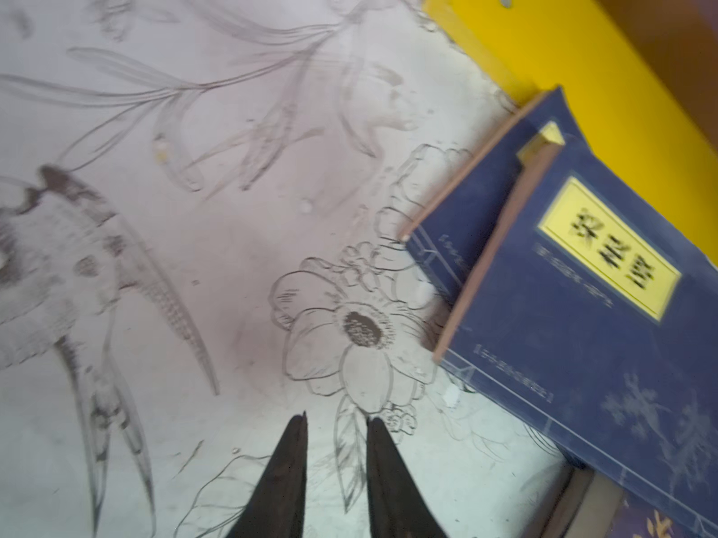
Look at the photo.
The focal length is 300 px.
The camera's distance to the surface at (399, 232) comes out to 6.7 inches.
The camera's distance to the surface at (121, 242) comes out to 4.6 inches.
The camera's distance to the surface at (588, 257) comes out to 6.9 inches.
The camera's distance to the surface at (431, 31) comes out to 7.3 inches.
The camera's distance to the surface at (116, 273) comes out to 4.6 inches.
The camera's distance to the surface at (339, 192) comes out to 6.2 inches.
